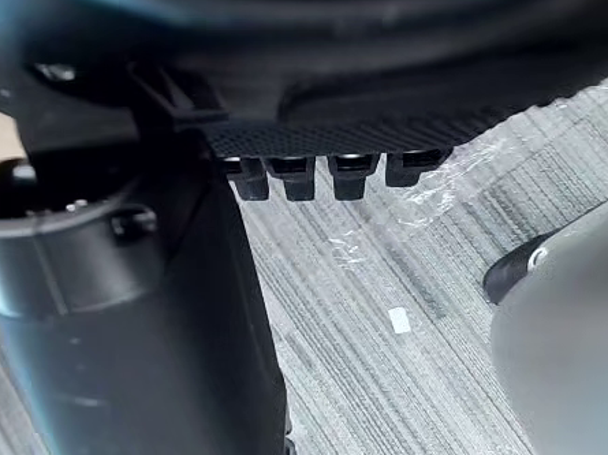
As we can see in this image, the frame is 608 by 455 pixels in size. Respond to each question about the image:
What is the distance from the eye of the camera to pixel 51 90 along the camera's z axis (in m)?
0.047

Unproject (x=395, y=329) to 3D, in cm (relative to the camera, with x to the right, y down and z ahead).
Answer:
(13.6, 15.2, 60.1)

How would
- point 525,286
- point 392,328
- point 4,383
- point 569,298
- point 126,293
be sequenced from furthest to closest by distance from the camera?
point 4,383 > point 392,328 > point 525,286 > point 569,298 > point 126,293

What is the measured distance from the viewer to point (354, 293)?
62.5 cm

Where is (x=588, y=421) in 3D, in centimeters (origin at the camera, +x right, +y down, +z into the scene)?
(8.7, 6.0, 12.2)

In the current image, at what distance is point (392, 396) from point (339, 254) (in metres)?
0.228

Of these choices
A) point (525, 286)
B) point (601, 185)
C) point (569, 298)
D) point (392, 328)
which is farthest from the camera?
point (392, 328)

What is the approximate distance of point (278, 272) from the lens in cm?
67.5

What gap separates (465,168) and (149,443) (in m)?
0.587

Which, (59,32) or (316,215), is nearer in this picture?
(59,32)

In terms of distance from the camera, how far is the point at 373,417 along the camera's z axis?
607 millimetres

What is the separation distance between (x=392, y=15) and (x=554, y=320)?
0.137 m

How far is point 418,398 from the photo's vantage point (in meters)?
0.585

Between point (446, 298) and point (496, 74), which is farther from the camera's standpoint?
point (446, 298)

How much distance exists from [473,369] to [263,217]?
0.393 metres

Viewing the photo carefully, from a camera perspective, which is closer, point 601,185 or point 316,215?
point 601,185

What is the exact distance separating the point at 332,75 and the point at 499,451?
0.650m

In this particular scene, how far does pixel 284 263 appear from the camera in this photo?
0.670 metres

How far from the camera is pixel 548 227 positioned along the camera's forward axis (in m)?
0.536

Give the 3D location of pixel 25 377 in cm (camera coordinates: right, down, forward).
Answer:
(-3.3, 1.8, 4.8)

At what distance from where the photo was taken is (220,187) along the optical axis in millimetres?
57

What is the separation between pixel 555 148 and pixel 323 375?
45.3 cm

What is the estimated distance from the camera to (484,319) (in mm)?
558
